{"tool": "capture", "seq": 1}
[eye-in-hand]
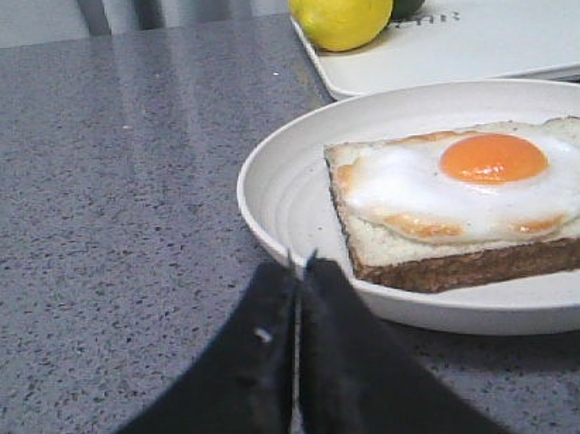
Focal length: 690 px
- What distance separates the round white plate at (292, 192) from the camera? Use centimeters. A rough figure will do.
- 32 cm
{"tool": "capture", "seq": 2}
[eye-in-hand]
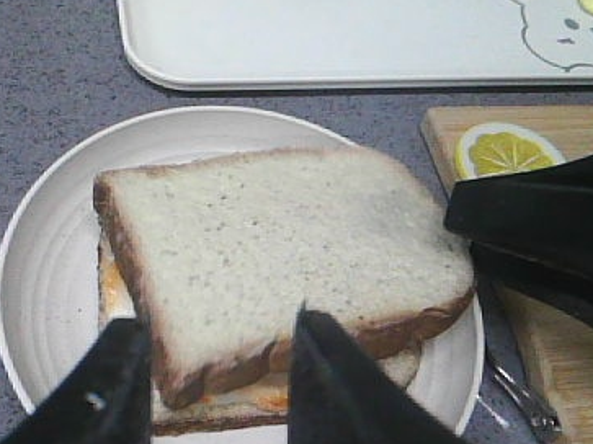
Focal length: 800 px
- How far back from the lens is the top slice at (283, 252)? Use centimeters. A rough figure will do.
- 31 cm
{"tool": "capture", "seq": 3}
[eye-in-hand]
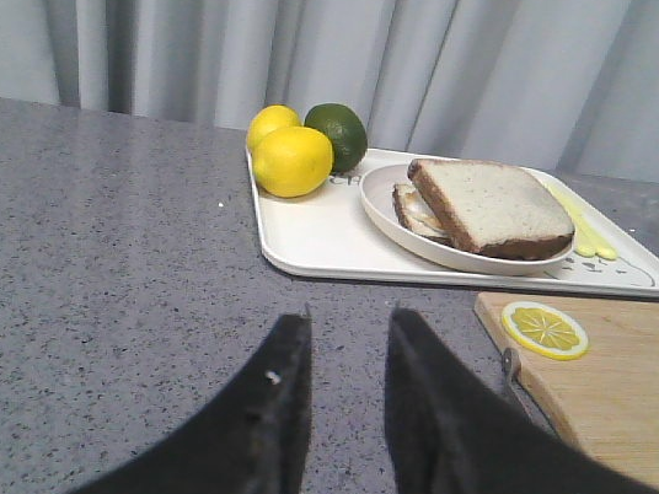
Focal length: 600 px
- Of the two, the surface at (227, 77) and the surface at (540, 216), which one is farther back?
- the surface at (227, 77)
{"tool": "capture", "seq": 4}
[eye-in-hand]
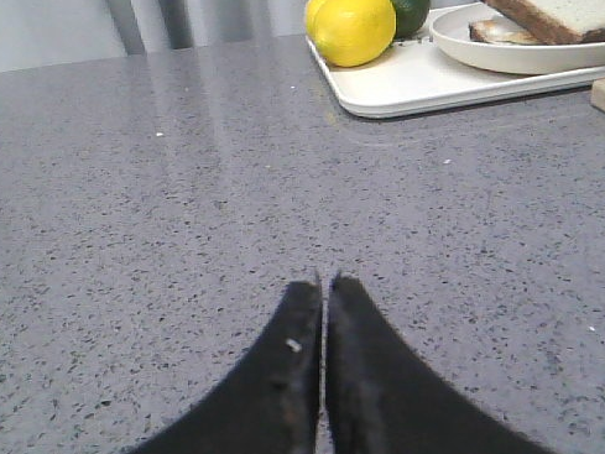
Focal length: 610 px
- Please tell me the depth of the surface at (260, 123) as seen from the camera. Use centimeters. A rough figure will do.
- 44 cm
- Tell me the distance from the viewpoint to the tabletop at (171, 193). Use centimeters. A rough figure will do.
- 35 cm
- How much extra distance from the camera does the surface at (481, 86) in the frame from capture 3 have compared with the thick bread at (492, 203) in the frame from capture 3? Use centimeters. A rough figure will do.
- 25 cm
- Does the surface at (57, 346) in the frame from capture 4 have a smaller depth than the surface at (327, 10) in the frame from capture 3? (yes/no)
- yes
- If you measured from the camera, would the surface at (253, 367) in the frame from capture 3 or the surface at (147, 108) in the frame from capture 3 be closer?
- the surface at (253, 367) in the frame from capture 3
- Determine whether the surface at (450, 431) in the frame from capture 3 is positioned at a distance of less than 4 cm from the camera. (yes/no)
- no
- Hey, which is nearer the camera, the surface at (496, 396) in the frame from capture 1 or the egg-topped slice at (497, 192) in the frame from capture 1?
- the surface at (496, 396) in the frame from capture 1
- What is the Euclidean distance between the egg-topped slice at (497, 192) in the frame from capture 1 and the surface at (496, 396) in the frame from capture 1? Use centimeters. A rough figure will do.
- 8 cm
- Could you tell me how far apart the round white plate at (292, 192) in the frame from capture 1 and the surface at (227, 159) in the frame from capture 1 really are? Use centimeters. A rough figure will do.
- 7 cm
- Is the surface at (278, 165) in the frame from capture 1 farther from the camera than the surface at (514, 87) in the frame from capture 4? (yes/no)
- no
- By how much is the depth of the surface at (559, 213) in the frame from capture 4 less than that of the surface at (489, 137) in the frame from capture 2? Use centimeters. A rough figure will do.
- 14 cm
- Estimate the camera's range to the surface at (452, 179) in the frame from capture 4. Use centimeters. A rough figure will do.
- 32 cm
